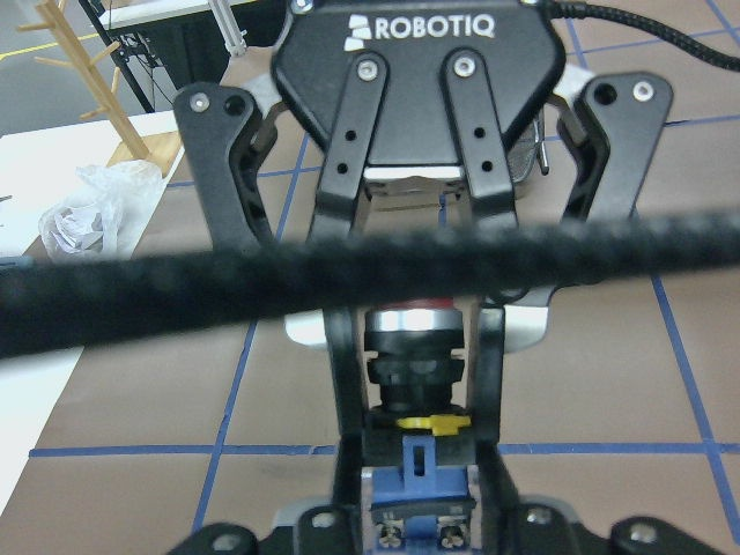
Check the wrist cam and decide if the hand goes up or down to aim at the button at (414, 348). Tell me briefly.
Up, in the camera frame.
